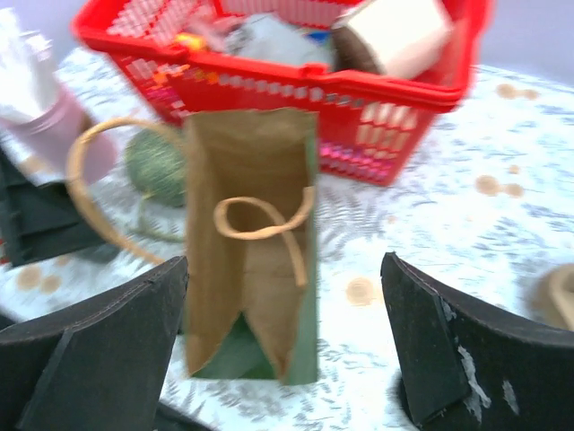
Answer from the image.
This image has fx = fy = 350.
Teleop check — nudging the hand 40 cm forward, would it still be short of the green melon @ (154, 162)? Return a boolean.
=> False
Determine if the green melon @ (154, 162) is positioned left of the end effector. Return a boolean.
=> True
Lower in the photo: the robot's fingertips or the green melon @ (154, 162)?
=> The robot's fingertips
